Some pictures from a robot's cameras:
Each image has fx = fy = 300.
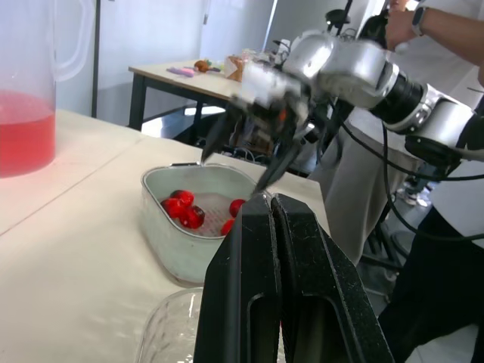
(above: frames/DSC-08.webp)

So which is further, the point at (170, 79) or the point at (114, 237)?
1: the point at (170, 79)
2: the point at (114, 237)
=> 1
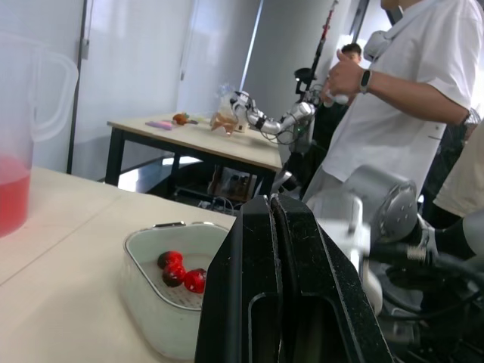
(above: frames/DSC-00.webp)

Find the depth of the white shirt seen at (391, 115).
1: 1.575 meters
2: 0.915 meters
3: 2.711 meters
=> 2
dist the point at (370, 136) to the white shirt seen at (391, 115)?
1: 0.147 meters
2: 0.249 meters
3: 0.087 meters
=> 3
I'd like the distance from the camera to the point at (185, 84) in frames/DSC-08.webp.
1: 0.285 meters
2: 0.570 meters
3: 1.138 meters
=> 3
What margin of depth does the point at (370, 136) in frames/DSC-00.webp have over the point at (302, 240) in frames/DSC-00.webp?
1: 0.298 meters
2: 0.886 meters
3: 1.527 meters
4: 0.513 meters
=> 2
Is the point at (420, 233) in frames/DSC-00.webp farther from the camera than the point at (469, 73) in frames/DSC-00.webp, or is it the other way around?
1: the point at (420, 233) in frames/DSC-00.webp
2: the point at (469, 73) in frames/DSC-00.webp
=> 2
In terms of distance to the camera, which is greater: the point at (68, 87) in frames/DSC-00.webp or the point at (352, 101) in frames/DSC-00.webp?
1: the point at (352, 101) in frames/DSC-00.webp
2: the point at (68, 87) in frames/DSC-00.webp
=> 1
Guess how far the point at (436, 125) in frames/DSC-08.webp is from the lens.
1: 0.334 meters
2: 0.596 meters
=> 1
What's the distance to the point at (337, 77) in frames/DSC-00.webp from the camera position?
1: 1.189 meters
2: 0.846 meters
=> 2
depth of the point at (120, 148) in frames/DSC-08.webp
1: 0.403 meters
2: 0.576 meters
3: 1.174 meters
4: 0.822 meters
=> 2
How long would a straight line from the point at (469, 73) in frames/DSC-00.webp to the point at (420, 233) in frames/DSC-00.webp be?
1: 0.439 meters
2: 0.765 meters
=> 2
